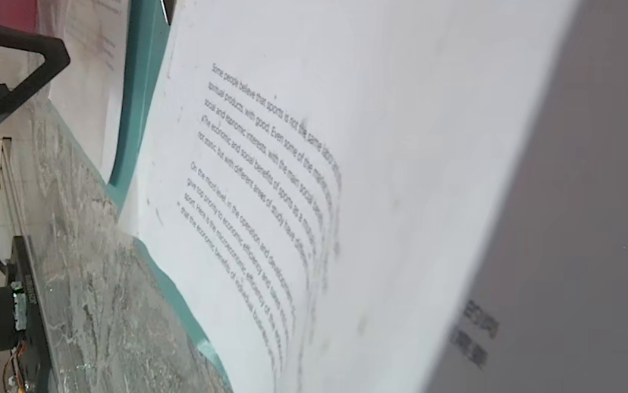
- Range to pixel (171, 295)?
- 235 millimetres.
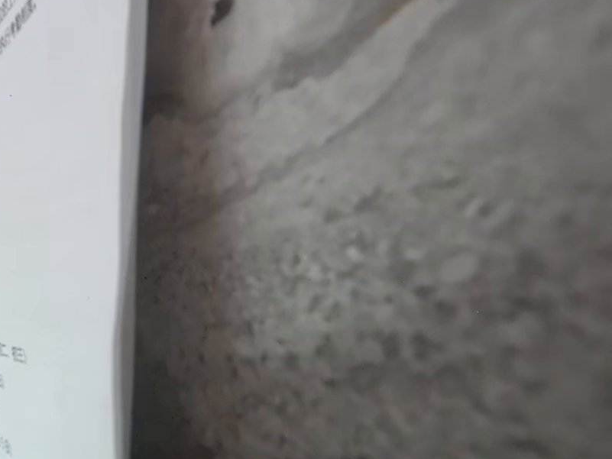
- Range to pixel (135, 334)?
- 89 millimetres.
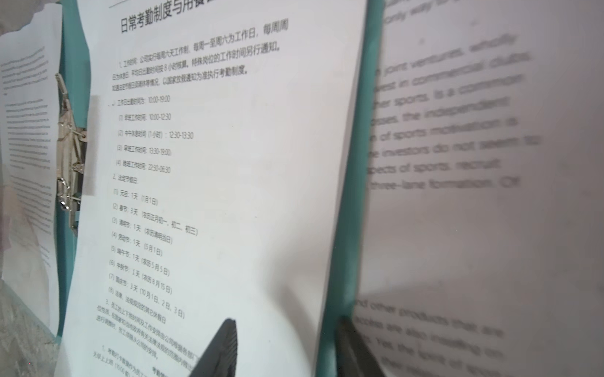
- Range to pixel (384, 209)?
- 92 millimetres.
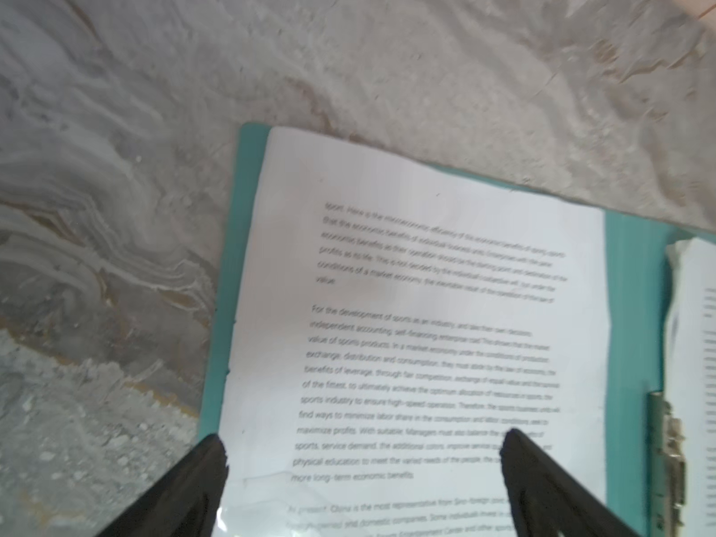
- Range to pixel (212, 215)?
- 133 millimetres.
